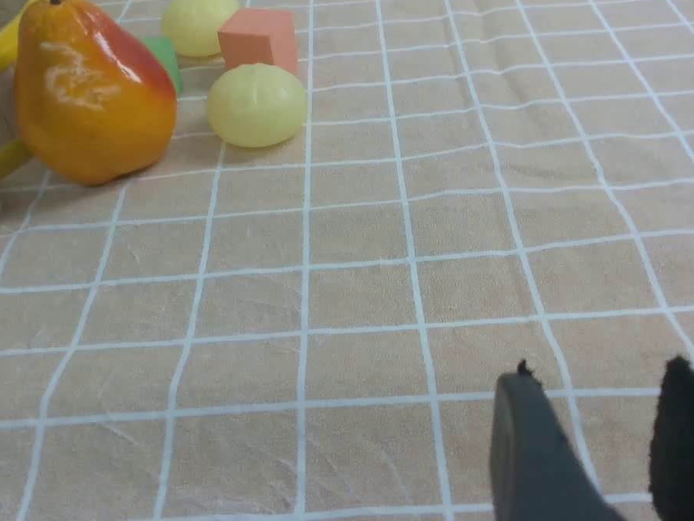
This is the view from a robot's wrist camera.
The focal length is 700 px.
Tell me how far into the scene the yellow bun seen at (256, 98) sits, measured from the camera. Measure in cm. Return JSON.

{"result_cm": 38}

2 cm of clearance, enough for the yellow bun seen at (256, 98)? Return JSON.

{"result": false}

